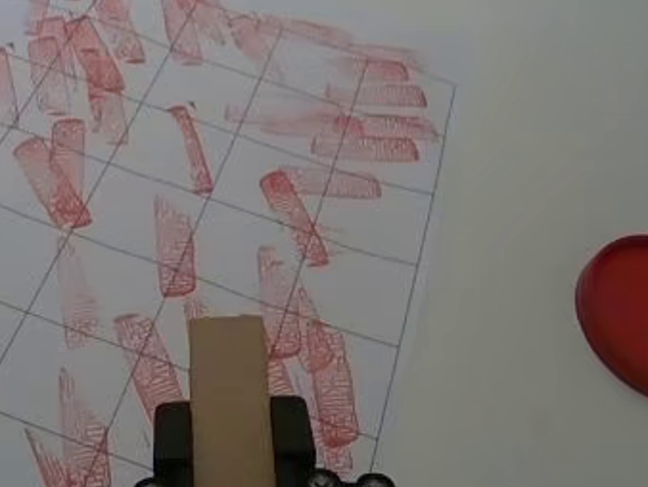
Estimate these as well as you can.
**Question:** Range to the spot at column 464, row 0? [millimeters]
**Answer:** 355 millimeters, roughly.

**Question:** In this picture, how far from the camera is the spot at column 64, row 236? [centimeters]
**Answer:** The camera is 24.6 centimeters from the spot at column 64, row 236.

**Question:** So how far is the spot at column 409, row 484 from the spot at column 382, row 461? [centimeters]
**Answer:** I get 1.0 centimeters.

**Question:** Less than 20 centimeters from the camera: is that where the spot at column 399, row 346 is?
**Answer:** Nope.

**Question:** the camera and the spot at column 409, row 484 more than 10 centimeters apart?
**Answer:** Yep.

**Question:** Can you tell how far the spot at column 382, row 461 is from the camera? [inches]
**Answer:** I'd say 9.4 inches.

